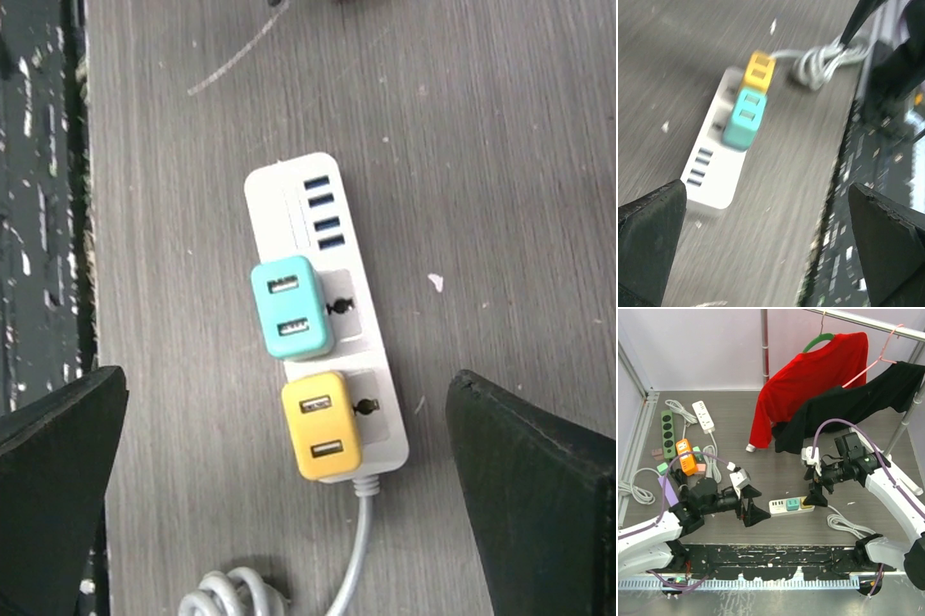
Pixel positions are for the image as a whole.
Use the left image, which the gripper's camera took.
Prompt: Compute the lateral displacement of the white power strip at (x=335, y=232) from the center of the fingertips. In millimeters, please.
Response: Measured sideways from the fingers, the position of the white power strip at (x=335, y=232) is 25 millimetres to the right.

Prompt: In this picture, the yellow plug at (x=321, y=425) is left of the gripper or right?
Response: From the hand's current position, the yellow plug at (x=321, y=425) is to the right.

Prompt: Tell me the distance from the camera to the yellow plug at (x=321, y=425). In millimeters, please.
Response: In this image, the depth of the yellow plug at (x=321, y=425) is roughly 218 millimetres.

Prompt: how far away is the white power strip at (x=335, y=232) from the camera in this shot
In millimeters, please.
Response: The distance from the camera to the white power strip at (x=335, y=232) comes out to 271 millimetres.

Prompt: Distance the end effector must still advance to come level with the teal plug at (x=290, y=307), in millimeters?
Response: The fingertips would come level with the teal plug at (x=290, y=307) after a forward move of 64 millimetres.

